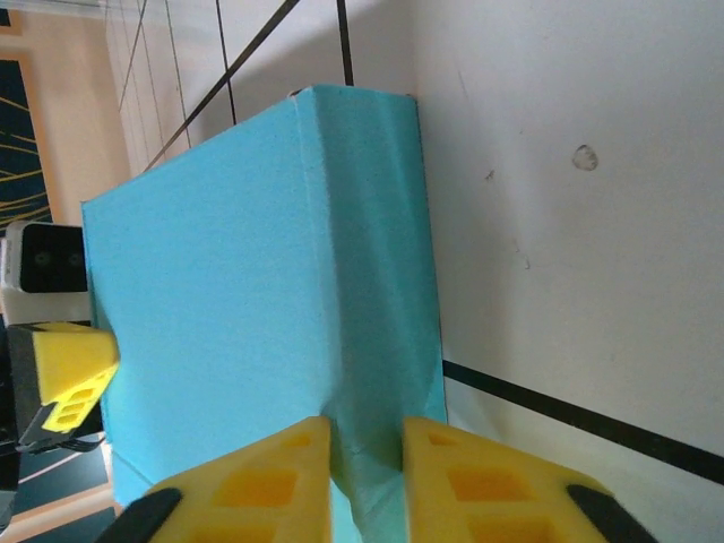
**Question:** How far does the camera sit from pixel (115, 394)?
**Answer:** Around 21.2 centimetres.

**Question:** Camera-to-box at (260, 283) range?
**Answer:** Around 9.9 centimetres.

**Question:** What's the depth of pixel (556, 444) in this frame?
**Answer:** Around 7.8 centimetres.

